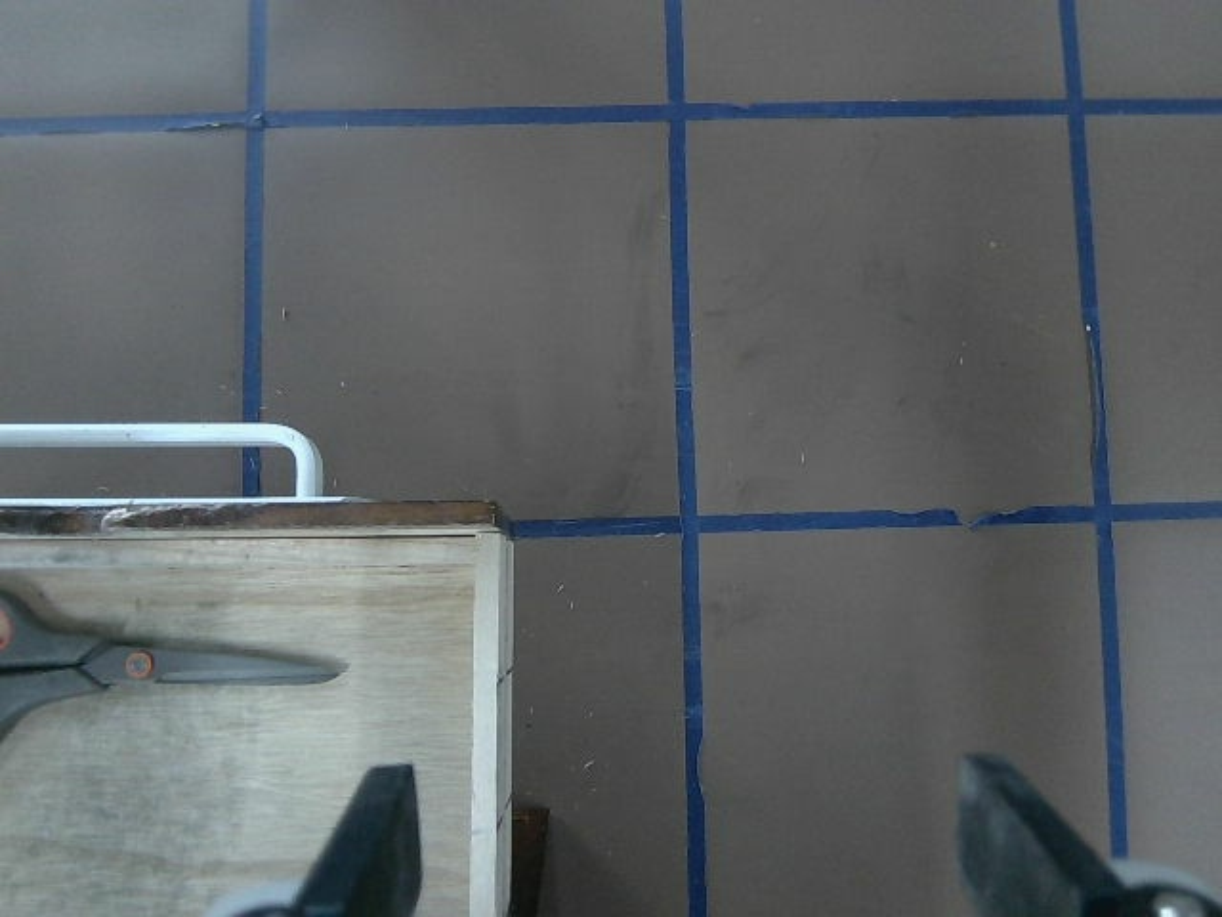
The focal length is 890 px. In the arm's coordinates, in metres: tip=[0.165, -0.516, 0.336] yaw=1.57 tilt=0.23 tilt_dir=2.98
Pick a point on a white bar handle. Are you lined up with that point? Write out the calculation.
White bar handle: at (14, 434)
Where the gripper would land: (622, 640)
Error right in the image ~ -0.243 m
Error up in the image ~ 0.097 m
Image right, in the arm's axes = (cos(yaw), sin(yaw)) = (cos(1.57), sin(1.57)) = (0.001, 1.000)
Image up, in the arm's axes = (-sin(yaw), cos(yaw)) = (-1.000, 0.001)
Move = error right * image right + error up * image up = -0.243 * (0.001, 1.000) + 0.097 * (-1.000, 0.001) = (-0.097, -0.243) m
Goal = tip + move = (0.165, -0.516) + (-0.097, -0.243) = (0.068, -0.759) m
Distance to move = sqrt((-0.097)**2 + (-0.243)**2) = 0.262 m
Lined up (within 0.02 m)? 0.262 >= 0.02, so no
